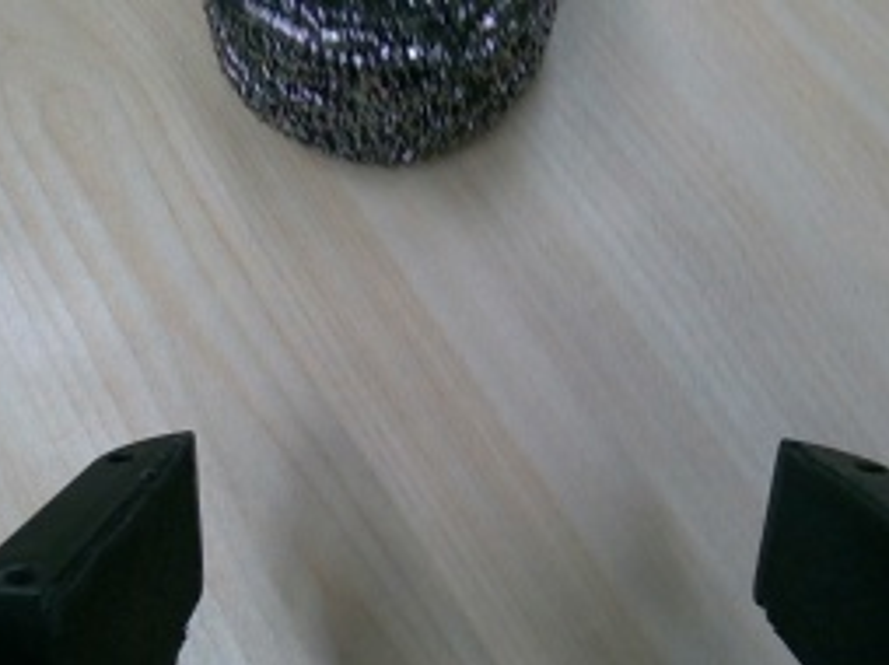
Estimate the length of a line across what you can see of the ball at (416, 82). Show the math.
Physical size: about 5.1 cm
Edge pixels: (229, 82), (530, 82)
Size in pixels = 530 - 229 = 301 px
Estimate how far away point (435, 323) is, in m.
0.131
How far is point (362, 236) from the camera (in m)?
0.134
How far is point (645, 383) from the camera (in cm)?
12.6
